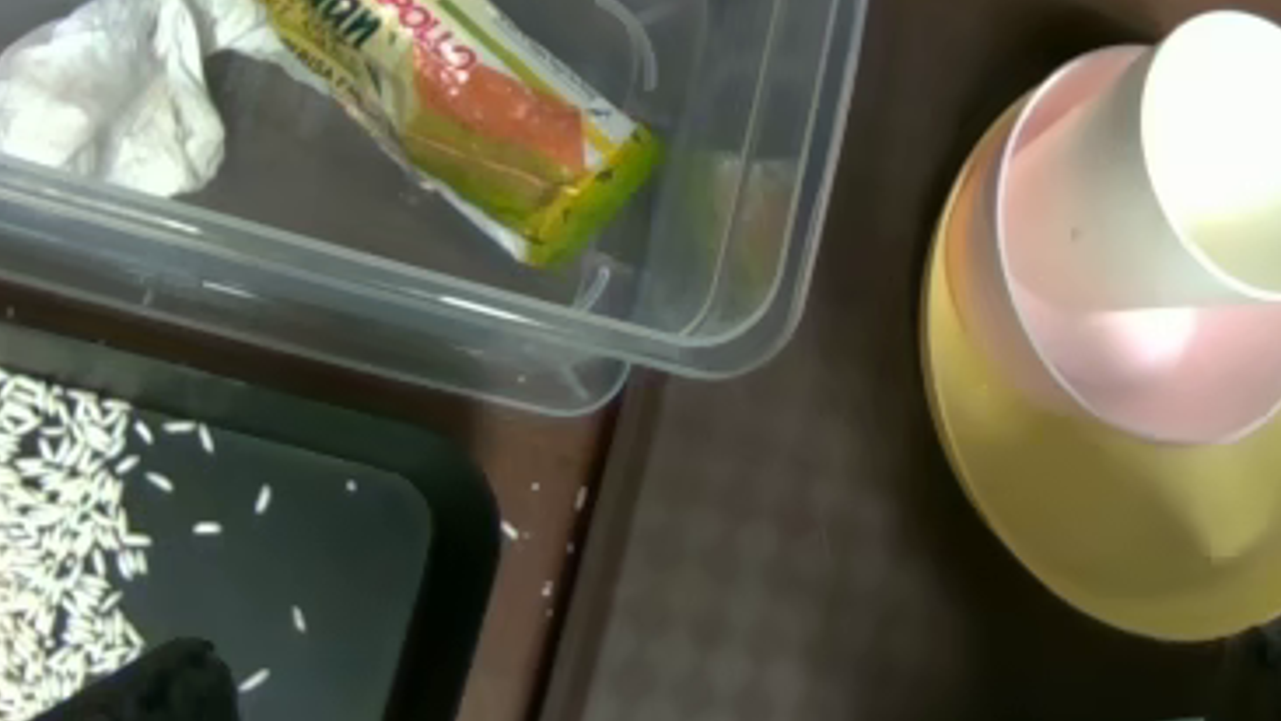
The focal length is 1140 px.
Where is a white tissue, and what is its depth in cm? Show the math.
Pixel: (113, 78)
Edges: (64, 15), (218, 169)
Span in the image = √((218 − 64)² + (169 − 15)²) = 218 px
Physical span ≈ 4.7 cm
Depth = focal length × physical span ÷ span in the image = 1140 × 4.7 ÷ 218 = 24.6 cm
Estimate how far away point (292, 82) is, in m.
0.288
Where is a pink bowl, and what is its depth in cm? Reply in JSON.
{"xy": [1170, 379], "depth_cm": 35.7}
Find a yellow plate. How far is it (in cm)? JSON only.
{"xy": [1167, 533], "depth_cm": 36.8}
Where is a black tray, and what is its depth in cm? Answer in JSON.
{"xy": [344, 575], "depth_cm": 28.4}
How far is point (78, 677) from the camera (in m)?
0.259
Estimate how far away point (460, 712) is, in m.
0.288
